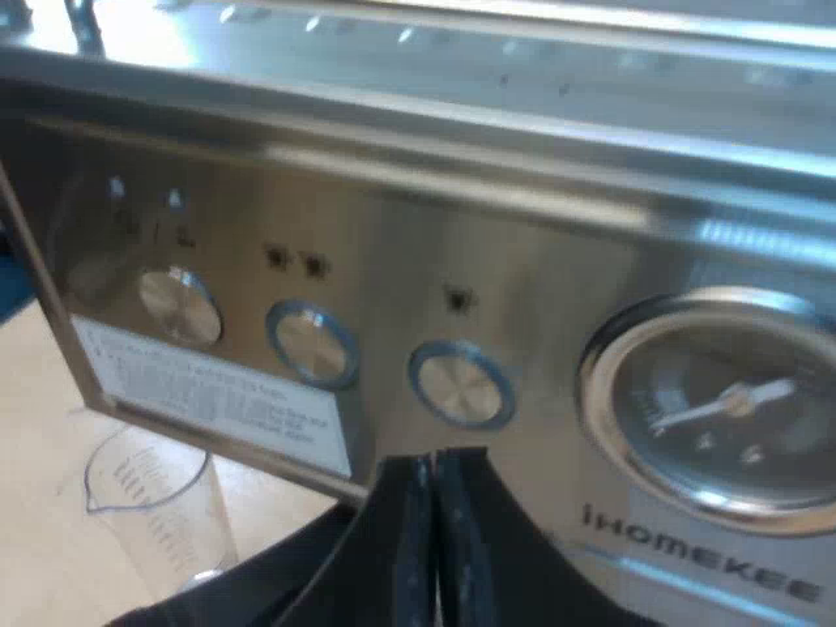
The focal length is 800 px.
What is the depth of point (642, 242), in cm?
10.7
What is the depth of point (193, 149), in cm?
13.4
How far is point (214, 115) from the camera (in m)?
0.128
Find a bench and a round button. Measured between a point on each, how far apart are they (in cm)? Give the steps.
Bench: at (39, 392), depth ≈ 54.0 cm
Round button: at (460, 387), depth ≈ 13.9 cm
Gap across the image ≈ 26.9 cm
Depth gap = 54.0 − 13.9 = 40.1 cm
Total distance = √(gap across the image² + depth gap²) = √(26.9² + 40.1²) = 48.3 cm
